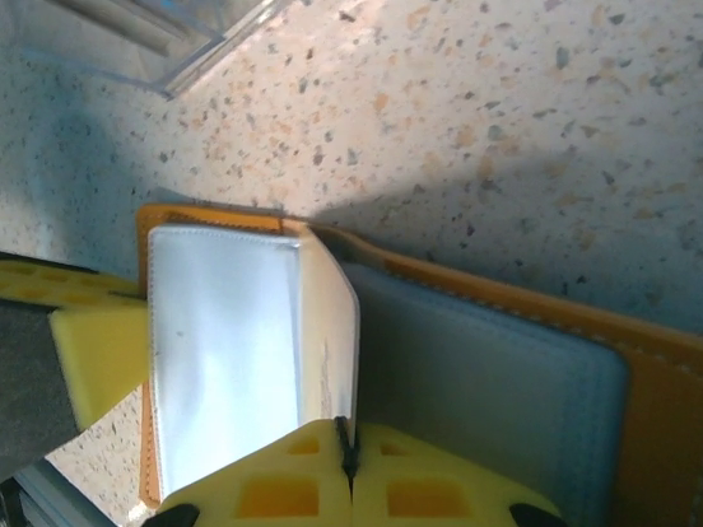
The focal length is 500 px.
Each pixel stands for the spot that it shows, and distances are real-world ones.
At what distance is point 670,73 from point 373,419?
0.082 meters

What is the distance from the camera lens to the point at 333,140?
11.3cm

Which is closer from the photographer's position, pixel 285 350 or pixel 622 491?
pixel 622 491

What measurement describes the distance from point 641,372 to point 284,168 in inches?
3.43

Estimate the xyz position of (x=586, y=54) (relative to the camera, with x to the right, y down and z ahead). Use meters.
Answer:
(0.037, -0.033, 0.079)

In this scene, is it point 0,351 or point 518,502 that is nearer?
point 518,502

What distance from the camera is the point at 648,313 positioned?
82 millimetres

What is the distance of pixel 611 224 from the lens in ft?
0.270

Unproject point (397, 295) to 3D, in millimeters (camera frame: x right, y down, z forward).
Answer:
(9, 6, 100)

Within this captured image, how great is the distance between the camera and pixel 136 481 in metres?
0.221

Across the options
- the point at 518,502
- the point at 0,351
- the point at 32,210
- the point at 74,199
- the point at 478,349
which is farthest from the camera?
the point at 32,210

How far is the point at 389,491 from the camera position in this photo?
68 millimetres

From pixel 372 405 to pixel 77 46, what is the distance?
0.328ft

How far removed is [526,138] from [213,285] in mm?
90

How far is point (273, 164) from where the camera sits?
0.413 ft

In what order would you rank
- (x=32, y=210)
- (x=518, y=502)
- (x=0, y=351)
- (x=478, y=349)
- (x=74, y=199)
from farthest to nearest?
1. (x=32, y=210)
2. (x=74, y=199)
3. (x=0, y=351)
4. (x=478, y=349)
5. (x=518, y=502)

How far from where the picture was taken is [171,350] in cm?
14.9

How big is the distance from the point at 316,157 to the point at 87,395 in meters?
0.090

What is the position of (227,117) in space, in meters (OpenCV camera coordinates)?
(-0.033, -0.039, 0.132)

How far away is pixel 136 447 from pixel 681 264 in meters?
0.213

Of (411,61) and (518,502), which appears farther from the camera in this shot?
(411,61)

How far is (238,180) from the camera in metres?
0.135

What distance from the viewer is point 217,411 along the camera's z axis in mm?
146
